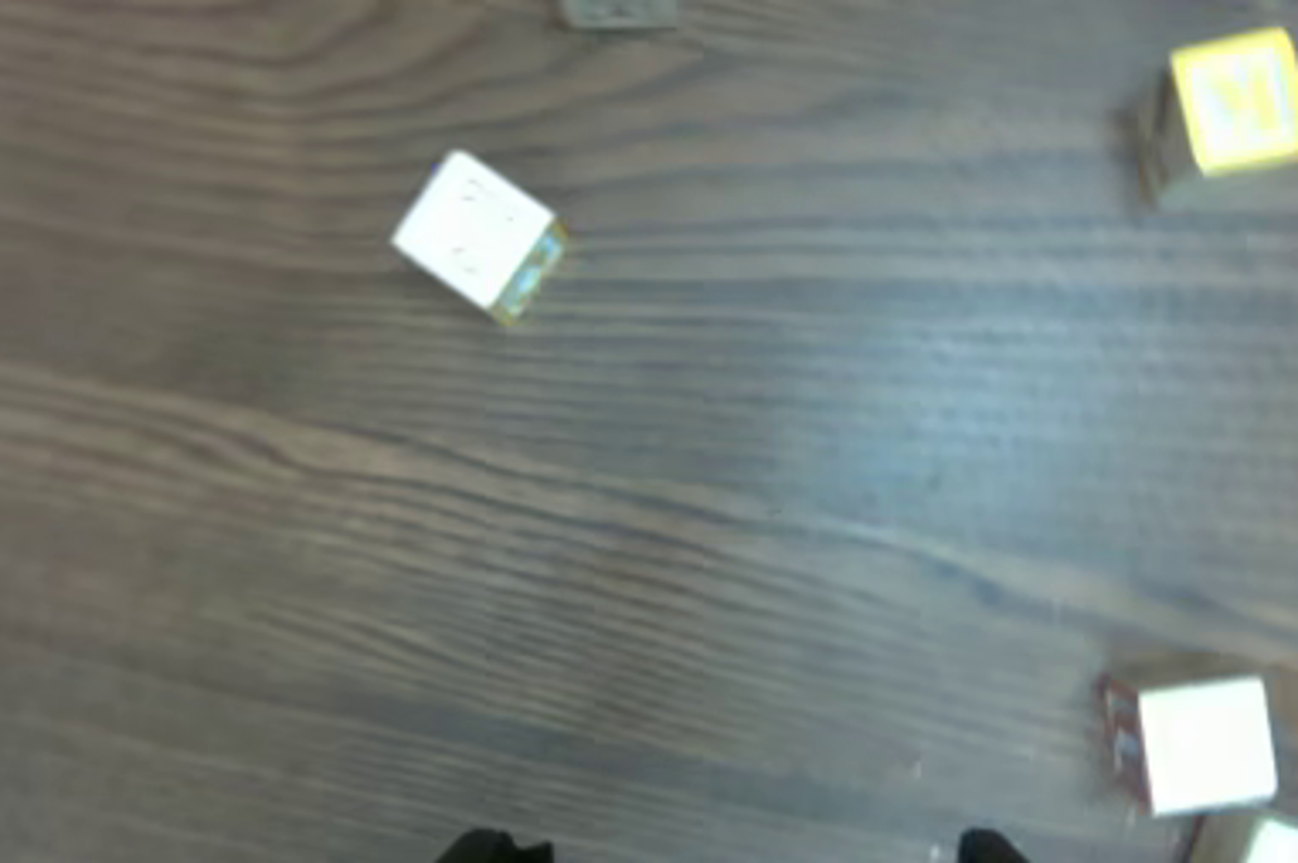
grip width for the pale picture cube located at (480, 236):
1.4 inches
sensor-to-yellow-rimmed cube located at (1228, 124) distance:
10.6 inches
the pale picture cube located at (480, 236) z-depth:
10.8 inches
